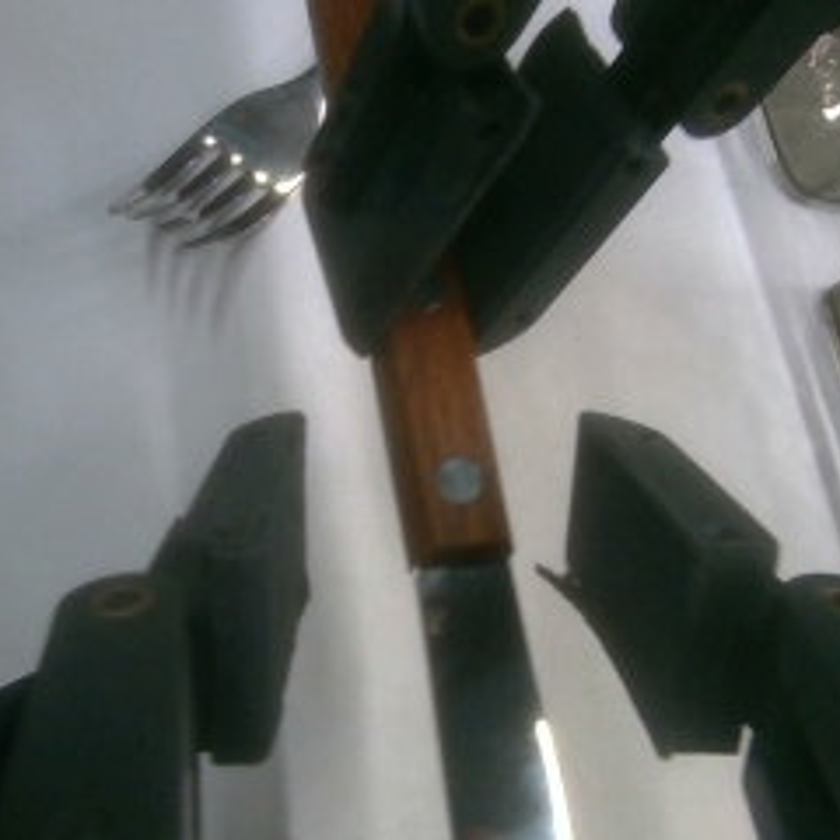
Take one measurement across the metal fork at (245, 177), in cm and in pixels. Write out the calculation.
Actual size ≈ 2.5 cm
Opposite edges: (201, 127), (274, 211)
Apparent size = √((274 − 201)² + (211 − 127)²) = 111 px
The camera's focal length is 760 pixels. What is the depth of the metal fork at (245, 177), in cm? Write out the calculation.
Distance = focal length × actual size / apparent size = 760 × 2.5 / 111 = 17.1 cm
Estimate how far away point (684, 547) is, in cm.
7.2
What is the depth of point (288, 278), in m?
0.164
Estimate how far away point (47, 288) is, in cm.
14.3
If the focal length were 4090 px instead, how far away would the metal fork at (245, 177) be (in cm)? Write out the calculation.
Distance = focal length × actual size / apparent size = 4090 × 2.5 / 111 = 92.1 cm
